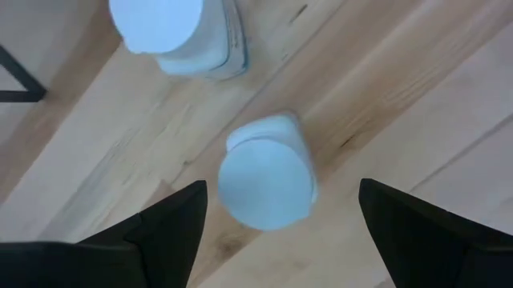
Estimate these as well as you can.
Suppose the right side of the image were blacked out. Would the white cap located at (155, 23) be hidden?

No.

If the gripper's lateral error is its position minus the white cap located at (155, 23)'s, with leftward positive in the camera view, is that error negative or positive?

Negative.

